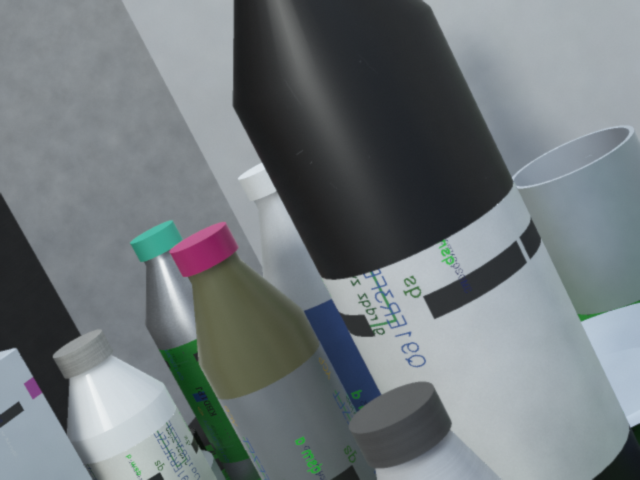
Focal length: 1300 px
- the depth at the mug at 590,215? In inches, please. Number only.
= 30.4
- How far from the camera would you say the bottle at 267,367 is? In inches, please. Number only.
= 23.5
- What depth does the camera see the spot at pixel 194,118 at? In inches, please. Number only.
= 45.8
